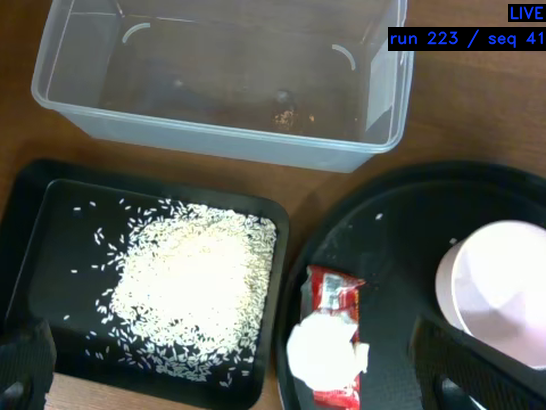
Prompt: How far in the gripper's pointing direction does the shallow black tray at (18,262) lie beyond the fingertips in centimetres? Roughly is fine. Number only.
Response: 24

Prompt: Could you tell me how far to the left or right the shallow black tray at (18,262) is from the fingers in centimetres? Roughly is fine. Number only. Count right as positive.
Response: -22

